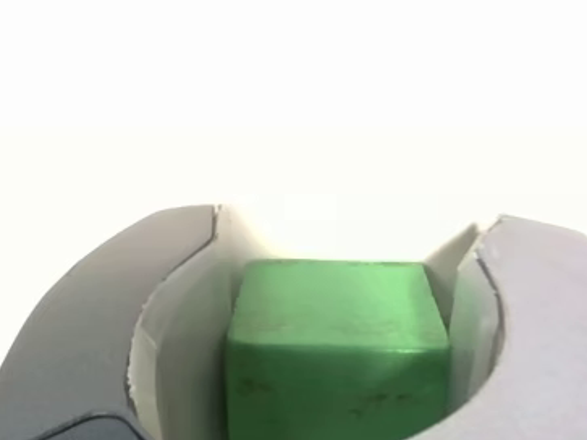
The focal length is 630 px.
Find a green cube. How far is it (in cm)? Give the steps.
Position in the image: (379, 351)
Edges: (226, 364), (447, 353)
Span in pixels = sqrt((447 - 226)^2 + (364 - 353)^2) = 221 px
Real span: about 3.8 cm
Distance from the camera = focal length * real span / span in pixels = 630 * 3.8 / 221 = 10.8 cm
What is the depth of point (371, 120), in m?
0.134
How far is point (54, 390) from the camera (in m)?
0.080
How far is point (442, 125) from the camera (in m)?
0.133
